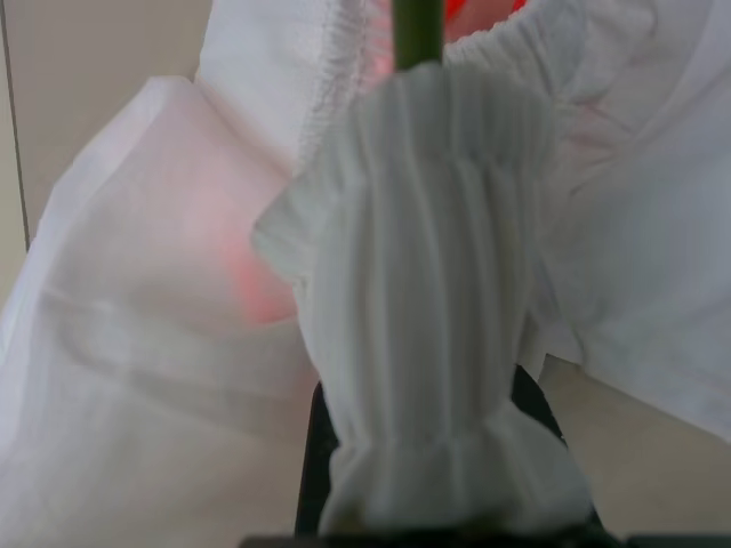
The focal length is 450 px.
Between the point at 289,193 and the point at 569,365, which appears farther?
the point at 569,365

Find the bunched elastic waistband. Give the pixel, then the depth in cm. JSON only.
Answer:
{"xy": [423, 287], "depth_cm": 5.8}

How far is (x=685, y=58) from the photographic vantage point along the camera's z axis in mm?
94

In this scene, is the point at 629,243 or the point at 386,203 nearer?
the point at 386,203

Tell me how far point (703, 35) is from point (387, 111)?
8.1 cm

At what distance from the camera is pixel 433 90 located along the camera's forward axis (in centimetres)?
6.1

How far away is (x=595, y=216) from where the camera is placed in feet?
0.367

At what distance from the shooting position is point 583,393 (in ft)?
0.405

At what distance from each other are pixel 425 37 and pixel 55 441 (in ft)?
0.476

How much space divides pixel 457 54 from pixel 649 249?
0.224 feet

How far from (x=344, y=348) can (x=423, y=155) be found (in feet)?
0.093

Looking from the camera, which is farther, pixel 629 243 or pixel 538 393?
pixel 629 243

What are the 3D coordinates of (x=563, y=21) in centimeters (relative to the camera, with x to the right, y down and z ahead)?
(4.0, -4.9, 8.5)

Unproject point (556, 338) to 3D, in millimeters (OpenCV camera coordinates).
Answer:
(52, 17, 117)

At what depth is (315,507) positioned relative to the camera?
5.8 centimetres

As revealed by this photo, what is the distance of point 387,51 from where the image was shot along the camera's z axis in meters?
0.092

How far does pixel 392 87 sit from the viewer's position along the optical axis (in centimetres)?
6.1

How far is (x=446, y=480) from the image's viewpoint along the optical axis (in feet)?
0.175
